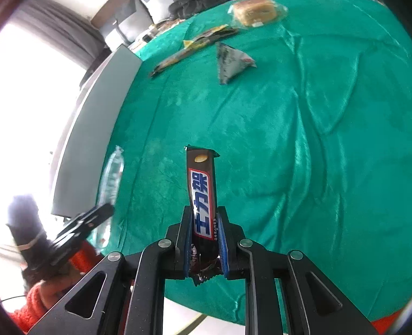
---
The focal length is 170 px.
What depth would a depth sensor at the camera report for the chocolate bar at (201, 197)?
10.6 centimeters.
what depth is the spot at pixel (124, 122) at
31.4 centimeters.
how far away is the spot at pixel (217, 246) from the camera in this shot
9.7 centimeters.
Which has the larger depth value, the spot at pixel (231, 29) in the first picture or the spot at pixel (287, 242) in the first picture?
The spot at pixel (231, 29) in the first picture.
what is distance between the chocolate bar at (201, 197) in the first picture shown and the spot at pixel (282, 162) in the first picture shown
7.6 centimeters.
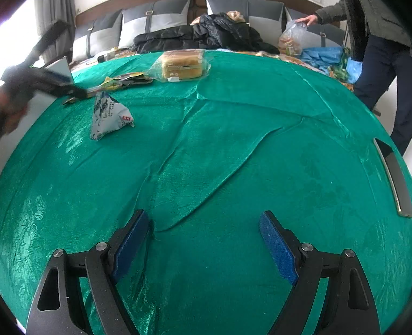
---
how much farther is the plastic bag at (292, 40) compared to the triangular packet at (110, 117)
61.0 centimeters.
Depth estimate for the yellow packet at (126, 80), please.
25.1 centimeters.
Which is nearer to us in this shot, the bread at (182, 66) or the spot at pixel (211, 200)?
The spot at pixel (211, 200).
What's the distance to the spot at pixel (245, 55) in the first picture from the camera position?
17.0 centimeters.
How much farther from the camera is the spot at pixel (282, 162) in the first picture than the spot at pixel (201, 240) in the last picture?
2.3 centimeters.
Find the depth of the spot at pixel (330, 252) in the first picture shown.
8.7 centimeters.
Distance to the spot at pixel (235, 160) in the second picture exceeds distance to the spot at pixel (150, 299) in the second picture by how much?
7.3 centimeters.
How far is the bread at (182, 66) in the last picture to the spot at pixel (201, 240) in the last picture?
25.8 centimeters.
